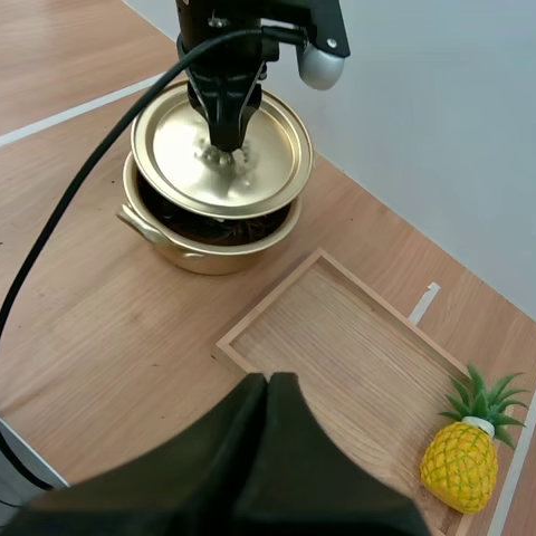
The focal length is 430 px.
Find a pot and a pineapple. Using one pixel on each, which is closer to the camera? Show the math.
Pot: at (199, 257), depth ≈ 38.6 cm
Pineapple: at (459, 463), depth ≈ 34.4 cm
Comparison: 34.4 < 38.6
Answer: pineapple
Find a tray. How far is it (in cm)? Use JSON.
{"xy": [375, 384], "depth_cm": 41.9}
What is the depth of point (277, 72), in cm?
54.9
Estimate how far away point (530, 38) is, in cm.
37.5
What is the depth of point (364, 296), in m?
0.461
